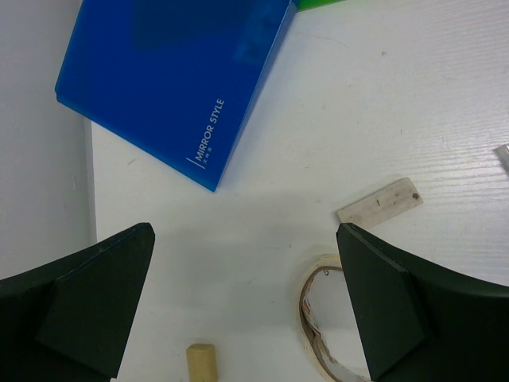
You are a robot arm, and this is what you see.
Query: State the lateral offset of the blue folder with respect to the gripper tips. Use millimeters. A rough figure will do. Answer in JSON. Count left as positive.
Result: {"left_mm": 72}
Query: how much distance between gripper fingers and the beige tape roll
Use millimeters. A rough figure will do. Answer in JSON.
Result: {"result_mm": 108}
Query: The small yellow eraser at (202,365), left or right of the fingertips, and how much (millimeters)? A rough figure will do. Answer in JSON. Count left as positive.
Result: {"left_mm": 40}
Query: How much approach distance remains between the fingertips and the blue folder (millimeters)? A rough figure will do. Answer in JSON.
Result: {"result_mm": 176}
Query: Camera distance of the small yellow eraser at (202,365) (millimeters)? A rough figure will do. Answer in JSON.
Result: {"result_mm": 259}
